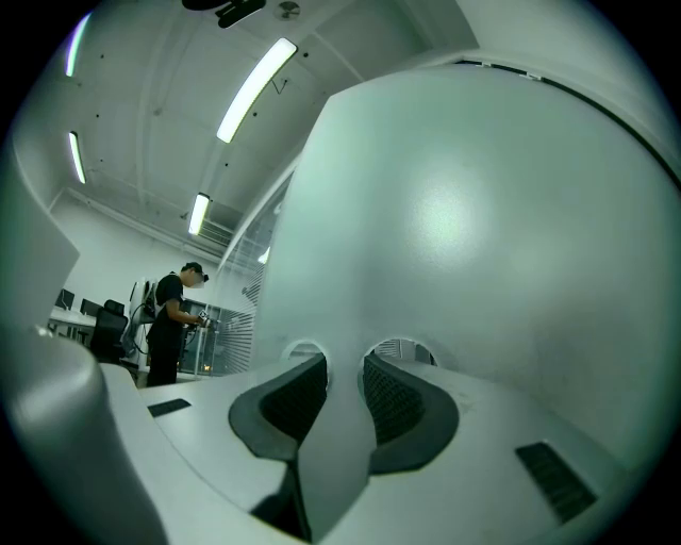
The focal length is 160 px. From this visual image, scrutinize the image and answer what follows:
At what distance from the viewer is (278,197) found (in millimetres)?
1245

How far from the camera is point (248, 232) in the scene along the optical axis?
163.9 centimetres

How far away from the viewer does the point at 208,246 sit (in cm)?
319.0

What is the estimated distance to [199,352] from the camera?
1.429 metres

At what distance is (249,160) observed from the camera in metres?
2.134

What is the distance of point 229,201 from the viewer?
2.847 meters

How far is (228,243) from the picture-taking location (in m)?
3.340

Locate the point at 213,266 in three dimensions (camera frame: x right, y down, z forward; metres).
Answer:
(-3.198, -0.194, 3.377)

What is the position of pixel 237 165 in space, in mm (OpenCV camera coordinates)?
(-1803, -1888, 2183)

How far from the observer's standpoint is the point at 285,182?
1240mm

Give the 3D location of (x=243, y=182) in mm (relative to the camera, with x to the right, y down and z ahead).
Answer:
(-1856, -1728, 2503)

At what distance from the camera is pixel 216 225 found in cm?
302.0

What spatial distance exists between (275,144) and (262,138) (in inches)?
8.50
